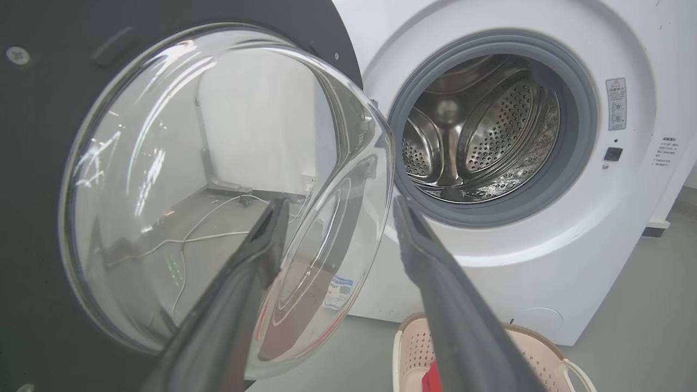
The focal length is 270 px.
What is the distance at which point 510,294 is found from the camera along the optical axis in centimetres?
56.6

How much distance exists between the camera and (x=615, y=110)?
40.3 cm

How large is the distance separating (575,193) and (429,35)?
15.03 inches

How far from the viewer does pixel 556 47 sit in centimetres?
38.0

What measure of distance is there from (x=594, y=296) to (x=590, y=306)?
2.7 centimetres

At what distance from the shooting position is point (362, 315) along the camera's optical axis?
0.677 metres

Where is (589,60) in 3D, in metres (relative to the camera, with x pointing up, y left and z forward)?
(0.194, -0.364, 0.381)

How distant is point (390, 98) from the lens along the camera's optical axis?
0.462 m

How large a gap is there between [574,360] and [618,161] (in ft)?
1.590

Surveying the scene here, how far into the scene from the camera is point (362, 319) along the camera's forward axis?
707 millimetres

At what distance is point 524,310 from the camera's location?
58.0cm

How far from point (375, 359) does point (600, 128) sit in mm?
633

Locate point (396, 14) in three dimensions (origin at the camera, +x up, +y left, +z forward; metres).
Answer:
(0.260, -0.074, 0.391)

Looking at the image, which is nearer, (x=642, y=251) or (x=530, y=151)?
(x=530, y=151)

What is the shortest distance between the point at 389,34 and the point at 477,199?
356 millimetres

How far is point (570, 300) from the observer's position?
1.797 feet

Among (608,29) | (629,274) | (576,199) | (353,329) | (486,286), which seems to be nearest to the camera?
(608,29)

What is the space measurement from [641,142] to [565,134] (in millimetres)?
111

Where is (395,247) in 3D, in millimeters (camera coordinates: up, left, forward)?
(-123, -101, 564)

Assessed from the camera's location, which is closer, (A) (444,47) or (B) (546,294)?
(A) (444,47)

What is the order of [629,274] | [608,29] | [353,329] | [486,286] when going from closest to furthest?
[608,29] → [486,286] → [353,329] → [629,274]

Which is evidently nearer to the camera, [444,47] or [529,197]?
[444,47]

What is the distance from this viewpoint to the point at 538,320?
58.6cm
